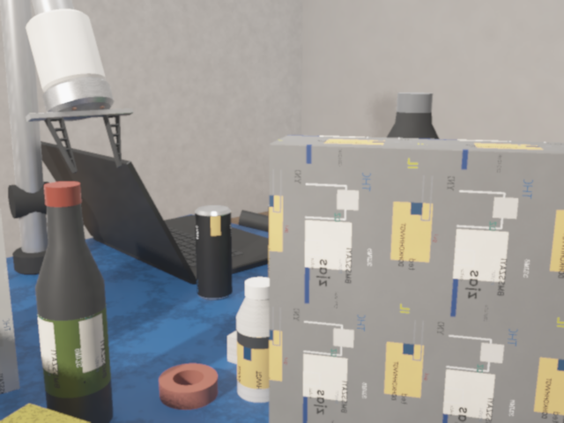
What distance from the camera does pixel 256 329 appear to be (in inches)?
23.04

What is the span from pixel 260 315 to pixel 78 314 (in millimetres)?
171

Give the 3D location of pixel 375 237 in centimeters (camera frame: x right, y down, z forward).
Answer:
(5.8, 1.6, 36.6)

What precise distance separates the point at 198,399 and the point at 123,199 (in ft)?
1.370

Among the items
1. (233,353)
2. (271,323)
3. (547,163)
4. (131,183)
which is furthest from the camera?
(131,183)

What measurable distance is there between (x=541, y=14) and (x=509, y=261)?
117.91 inches

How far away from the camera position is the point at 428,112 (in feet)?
1.648

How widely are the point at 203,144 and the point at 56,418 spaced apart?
3423mm

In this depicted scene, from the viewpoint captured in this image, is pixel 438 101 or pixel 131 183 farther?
pixel 438 101

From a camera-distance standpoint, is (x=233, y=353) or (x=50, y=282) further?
(x=233, y=353)

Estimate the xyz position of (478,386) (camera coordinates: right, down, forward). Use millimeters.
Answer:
(124, 110, 373)

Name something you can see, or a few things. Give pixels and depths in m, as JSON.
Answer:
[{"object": "can", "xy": [213, 252], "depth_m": 0.851}]

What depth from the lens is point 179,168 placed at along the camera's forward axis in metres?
3.776

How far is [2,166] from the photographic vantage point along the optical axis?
3085 millimetres

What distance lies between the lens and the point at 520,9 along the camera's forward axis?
3005 mm

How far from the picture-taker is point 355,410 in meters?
0.396

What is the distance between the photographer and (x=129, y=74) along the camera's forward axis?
344.9 centimetres

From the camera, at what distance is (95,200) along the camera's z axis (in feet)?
3.345
